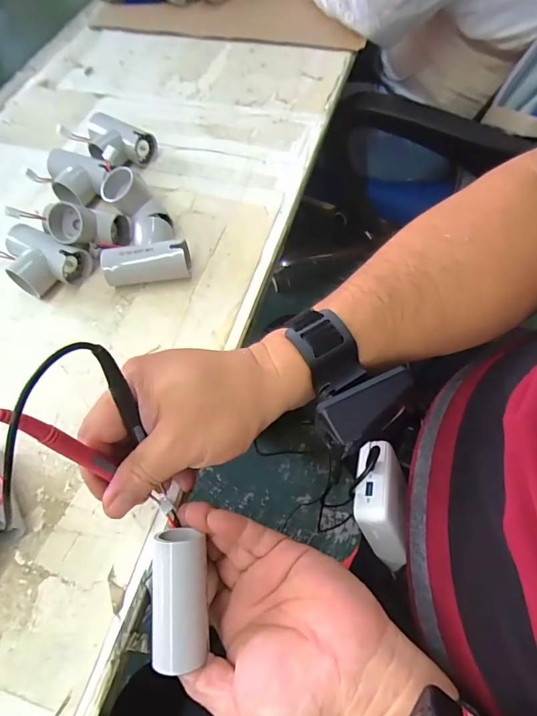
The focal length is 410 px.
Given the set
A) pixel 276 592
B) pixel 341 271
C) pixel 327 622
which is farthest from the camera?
pixel 341 271

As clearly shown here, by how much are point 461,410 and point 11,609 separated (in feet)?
1.059

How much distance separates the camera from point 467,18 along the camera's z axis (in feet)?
1.891

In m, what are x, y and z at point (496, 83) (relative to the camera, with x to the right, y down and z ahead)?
(0.357, -0.430, 0.638)

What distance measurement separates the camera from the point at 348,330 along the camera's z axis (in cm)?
25.5

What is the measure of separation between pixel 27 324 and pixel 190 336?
0.148 meters

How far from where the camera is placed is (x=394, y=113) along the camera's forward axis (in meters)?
0.599

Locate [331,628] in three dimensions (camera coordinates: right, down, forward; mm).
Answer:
(34, 148, 223)

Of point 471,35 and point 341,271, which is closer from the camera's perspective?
point 471,35

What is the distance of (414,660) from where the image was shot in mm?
224

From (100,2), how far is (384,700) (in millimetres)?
896

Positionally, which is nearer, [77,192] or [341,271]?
[77,192]

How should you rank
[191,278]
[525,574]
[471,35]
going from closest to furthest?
[525,574] < [191,278] < [471,35]

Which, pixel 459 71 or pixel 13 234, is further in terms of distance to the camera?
pixel 459 71

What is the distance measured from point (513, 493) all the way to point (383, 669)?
0.115m

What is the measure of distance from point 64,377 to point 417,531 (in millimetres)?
297

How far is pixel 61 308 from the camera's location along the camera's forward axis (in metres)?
0.372

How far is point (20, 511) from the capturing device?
0.942 feet

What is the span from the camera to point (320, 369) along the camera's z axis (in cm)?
25.4

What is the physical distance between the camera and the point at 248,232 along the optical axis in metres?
0.407

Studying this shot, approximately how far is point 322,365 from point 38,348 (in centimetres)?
25.5

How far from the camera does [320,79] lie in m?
0.524

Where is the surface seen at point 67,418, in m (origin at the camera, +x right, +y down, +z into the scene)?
(-0.160, 0.048, 0.325)
